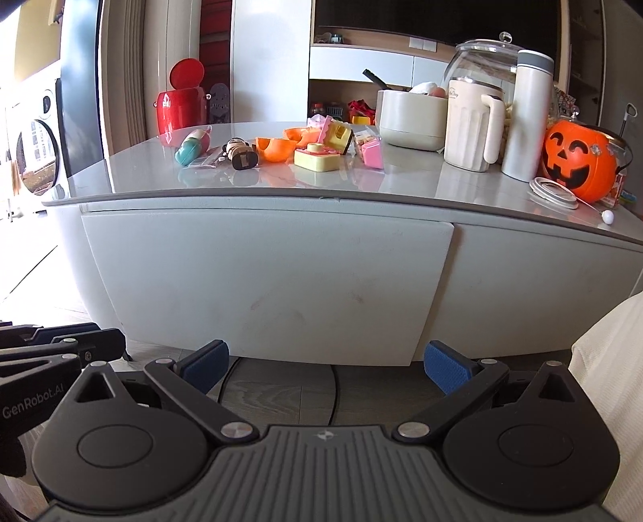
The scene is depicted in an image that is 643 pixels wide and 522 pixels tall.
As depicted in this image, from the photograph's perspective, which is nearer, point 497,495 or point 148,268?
point 497,495

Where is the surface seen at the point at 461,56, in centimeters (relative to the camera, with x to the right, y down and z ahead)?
(34.4, -55.3, 54.8)

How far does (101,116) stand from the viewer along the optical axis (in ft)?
3.633

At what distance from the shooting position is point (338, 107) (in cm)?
171.6

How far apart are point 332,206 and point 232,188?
107 millimetres

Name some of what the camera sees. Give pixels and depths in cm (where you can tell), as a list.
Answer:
- white flask (526, 117): 37.1 cm
- jug (469, 124): 37.3 cm
- yellow block (317, 157): 33.7 cm
- cream bowl (413, 118): 46.9 cm
- orange pumpkin bucket (578, 160)

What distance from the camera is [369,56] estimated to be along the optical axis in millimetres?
1420

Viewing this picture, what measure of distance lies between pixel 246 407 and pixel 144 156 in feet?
1.778

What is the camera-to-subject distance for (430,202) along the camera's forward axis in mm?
292

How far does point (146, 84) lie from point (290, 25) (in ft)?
3.117

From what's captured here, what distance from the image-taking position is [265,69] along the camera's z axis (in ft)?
4.866

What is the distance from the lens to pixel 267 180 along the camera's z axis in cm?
31.3

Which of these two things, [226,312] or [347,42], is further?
[347,42]

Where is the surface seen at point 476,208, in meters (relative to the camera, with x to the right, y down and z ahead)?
(0.166, -0.073, 0.293)

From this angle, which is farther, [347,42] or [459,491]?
[347,42]

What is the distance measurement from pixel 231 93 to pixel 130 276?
1.679 m

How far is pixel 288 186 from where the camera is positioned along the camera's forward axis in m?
0.294

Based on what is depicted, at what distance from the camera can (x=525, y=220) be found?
0.302 metres
